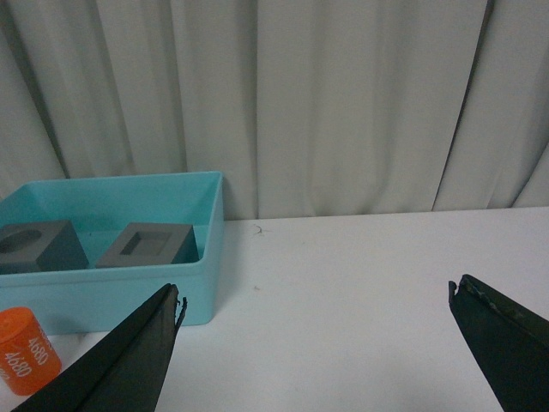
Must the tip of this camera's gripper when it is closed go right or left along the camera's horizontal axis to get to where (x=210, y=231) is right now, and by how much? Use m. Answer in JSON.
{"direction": "left", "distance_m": 0.085}

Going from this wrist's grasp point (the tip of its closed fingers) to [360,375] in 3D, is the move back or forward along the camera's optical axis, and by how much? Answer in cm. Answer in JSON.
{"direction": "forward", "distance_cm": 25.7}

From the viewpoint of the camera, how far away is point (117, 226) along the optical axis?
0.590 metres

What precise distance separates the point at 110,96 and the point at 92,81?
0.030 meters

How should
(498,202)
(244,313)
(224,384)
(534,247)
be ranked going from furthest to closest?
(498,202)
(534,247)
(244,313)
(224,384)

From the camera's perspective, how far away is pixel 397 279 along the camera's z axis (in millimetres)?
481

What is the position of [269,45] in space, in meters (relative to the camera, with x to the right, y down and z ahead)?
(-0.007, -0.218, 0.450)

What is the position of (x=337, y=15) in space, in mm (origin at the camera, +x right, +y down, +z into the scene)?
(82, -257, 446)

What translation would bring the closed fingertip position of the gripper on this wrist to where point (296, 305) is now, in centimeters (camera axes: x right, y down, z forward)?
(2.0, 10.2, 34.2)

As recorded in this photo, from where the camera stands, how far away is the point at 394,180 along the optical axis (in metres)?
0.592

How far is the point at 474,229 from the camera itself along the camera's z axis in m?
0.582

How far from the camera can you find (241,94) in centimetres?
49.8

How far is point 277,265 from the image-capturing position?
1.667 ft

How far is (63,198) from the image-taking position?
22.06 inches

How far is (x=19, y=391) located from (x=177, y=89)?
0.409 metres

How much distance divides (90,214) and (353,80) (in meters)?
0.477

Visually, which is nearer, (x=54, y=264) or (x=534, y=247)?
(x=54, y=264)

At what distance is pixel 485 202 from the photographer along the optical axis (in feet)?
2.043

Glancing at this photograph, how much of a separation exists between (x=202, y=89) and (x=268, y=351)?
0.359m

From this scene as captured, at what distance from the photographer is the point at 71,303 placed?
377mm

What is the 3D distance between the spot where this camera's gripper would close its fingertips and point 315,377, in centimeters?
30.0

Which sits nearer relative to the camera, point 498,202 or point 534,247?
point 534,247

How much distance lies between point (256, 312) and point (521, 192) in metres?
0.537

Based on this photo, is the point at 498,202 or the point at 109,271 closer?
the point at 109,271

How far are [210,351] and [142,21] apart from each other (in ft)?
1.369

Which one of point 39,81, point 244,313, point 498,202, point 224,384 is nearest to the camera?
point 224,384

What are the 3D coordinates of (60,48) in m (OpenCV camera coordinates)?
(-0.280, -0.211, 0.442)
